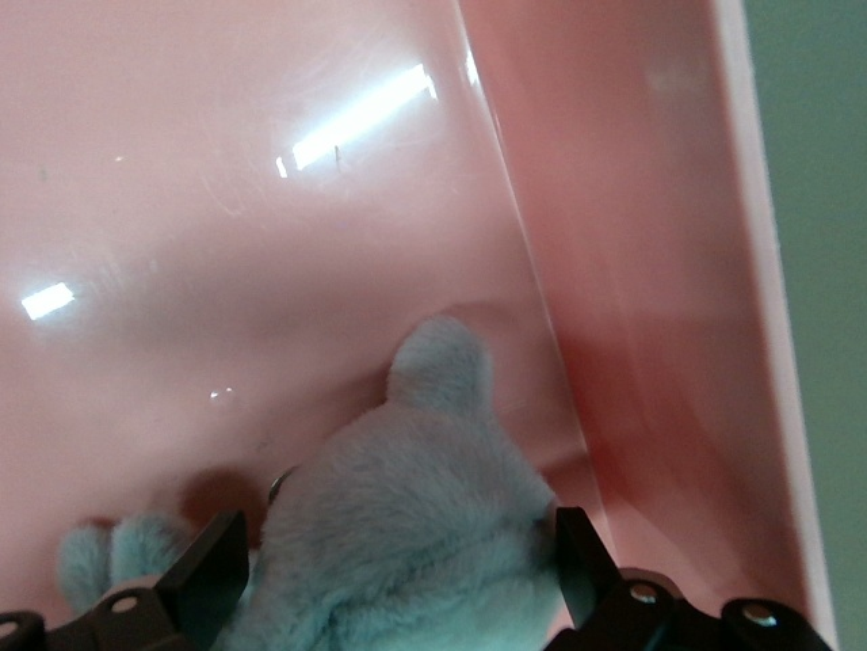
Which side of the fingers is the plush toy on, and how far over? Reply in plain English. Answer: Approximately 4 millimetres to the right.
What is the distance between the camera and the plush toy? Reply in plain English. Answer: Its depth is about 120 millimetres.
